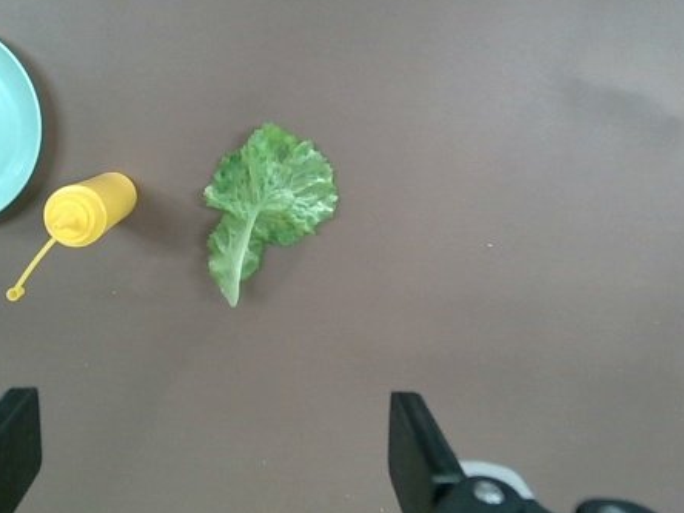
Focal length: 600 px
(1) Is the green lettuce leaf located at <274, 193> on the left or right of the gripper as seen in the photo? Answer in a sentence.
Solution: To grasp the green lettuce leaf located at <274, 193>, the jaws have to slide right.
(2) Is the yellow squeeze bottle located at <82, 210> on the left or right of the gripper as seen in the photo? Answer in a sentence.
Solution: To grasp the yellow squeeze bottle located at <82, 210>, the jaws have to slide left.
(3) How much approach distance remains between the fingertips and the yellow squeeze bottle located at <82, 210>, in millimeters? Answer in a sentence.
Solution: The axial distance from the jaws to the yellow squeeze bottle located at <82, 210> is 283 millimeters.
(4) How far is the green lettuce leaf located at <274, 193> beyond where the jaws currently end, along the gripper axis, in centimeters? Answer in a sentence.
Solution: Depth-wise, along the approach, the green lettuce leaf located at <274, 193> lies in front of the fingers by 41.2 centimeters.
